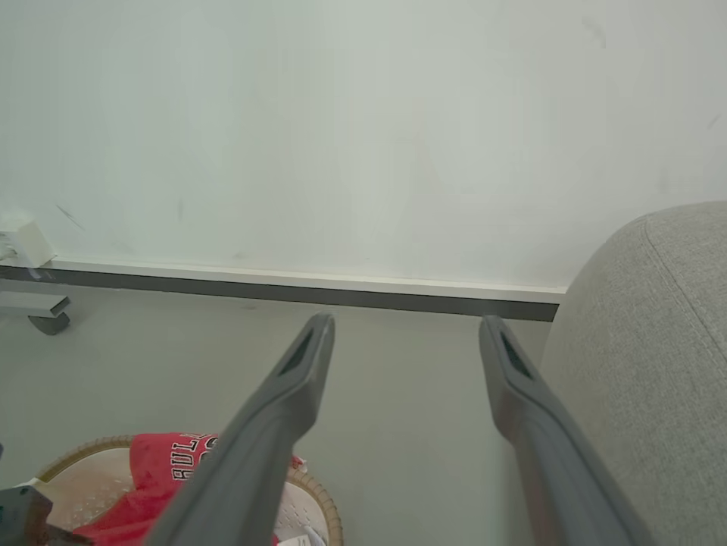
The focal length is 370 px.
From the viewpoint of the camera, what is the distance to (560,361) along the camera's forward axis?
12.16 inches

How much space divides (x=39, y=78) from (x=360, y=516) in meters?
0.794

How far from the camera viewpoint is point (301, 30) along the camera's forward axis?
484 millimetres

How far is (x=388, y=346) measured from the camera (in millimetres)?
631

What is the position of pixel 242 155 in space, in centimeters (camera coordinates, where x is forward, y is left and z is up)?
(60.6, 18.3, 17.9)

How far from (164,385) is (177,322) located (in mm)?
161

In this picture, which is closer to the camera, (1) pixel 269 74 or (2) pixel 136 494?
(2) pixel 136 494

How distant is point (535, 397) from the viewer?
7.2 cm

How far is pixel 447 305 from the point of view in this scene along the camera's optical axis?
25.93 inches

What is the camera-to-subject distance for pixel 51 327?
749mm

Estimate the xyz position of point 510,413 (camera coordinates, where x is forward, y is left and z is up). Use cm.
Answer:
(7.7, -3.2, -3.1)

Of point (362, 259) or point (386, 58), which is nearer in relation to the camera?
point (386, 58)

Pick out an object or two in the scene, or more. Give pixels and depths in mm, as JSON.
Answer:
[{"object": "dark baseboard", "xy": [269, 288], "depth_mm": 752}, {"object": "wheeled frame leg", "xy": [26, 303], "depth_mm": 729}]

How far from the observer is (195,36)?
52.4 cm

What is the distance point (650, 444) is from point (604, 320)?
0.101 meters

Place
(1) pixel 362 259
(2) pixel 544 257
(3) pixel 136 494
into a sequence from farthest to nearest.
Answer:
(1) pixel 362 259 > (2) pixel 544 257 > (3) pixel 136 494

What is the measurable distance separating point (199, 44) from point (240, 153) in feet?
0.473

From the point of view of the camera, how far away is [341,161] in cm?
56.7
